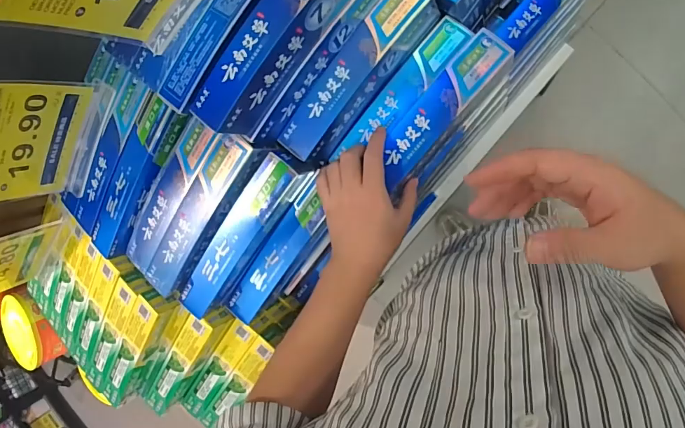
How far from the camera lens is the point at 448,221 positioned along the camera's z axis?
4.031 ft

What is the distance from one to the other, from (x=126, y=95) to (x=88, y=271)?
24.2 centimetres

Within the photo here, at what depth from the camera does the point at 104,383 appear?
1.760ft

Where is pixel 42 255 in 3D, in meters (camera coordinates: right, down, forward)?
(-0.453, 0.040, 0.530)

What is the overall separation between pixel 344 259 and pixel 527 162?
0.24 metres

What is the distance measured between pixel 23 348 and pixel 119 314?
0.30 m

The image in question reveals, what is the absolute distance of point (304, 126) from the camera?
44.9 cm

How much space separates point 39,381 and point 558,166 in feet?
9.81

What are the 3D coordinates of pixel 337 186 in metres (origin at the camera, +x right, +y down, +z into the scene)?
(-0.005, -0.029, 0.444)

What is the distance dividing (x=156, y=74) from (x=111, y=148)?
0.411 feet

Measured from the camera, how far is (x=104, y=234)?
481mm

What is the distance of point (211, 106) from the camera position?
366 mm

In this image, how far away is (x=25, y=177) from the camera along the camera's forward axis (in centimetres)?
40.1

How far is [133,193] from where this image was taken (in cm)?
47.0

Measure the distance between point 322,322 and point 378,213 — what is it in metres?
0.12

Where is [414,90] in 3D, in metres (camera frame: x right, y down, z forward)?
(0.078, -0.140, 0.465)

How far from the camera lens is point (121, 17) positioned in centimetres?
32.8

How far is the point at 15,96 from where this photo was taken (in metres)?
0.33
